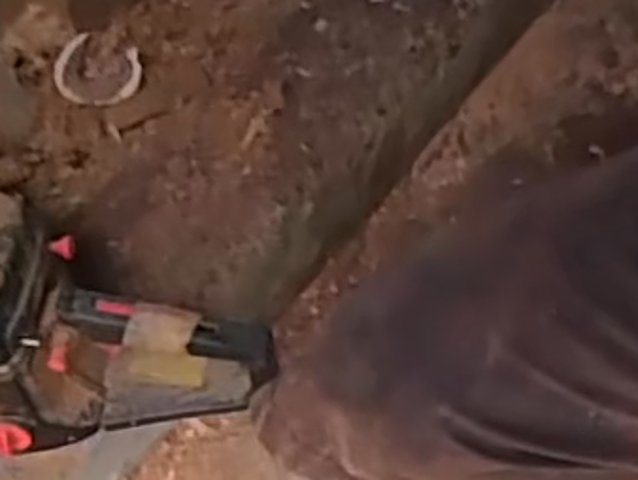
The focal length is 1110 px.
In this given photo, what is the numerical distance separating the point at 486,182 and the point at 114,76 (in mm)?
386

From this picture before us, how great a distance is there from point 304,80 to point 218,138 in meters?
0.103

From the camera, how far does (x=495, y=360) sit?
439mm

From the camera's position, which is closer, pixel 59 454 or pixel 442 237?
pixel 59 454

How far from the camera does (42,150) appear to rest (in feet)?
3.406

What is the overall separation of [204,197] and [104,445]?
226 mm

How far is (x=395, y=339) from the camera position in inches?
18.48

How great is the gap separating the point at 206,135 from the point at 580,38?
472mm

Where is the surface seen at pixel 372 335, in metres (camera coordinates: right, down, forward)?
(0.023, 0.041, 0.475)

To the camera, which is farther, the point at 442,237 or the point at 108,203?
the point at 442,237

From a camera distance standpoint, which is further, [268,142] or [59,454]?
[268,142]

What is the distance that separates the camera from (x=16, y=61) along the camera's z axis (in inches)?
43.69

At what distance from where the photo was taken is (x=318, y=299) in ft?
3.518

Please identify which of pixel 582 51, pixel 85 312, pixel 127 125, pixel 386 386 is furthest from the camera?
pixel 582 51

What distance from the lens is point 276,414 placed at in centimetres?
52.3

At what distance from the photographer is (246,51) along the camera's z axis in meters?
1.079

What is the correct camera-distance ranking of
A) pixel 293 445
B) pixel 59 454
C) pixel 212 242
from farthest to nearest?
pixel 212 242 > pixel 59 454 > pixel 293 445

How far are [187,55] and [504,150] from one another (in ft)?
1.140

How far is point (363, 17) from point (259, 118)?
153 millimetres

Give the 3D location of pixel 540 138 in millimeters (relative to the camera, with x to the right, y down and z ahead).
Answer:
(238, -109, 1194)

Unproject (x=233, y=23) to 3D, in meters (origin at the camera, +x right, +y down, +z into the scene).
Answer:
(-0.084, -0.213, 1.116)

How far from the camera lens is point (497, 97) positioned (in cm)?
120.7

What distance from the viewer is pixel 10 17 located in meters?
1.104
